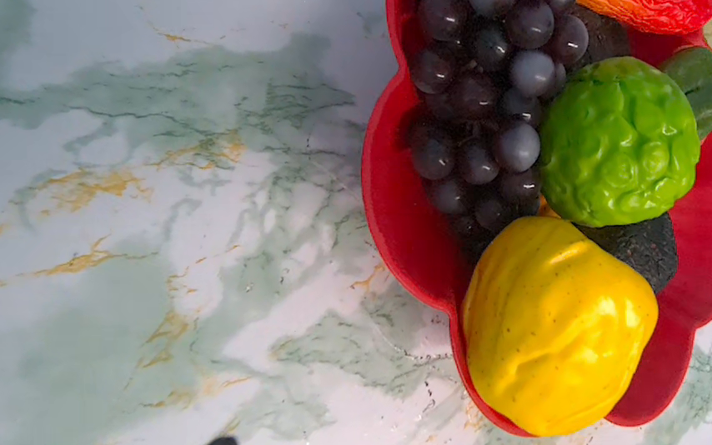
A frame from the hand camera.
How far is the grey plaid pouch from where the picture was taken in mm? Not in the image
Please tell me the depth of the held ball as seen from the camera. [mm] No held ball visible
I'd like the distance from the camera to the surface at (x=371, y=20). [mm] ~256 mm
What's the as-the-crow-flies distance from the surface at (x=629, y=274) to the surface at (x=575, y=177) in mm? ~39 mm
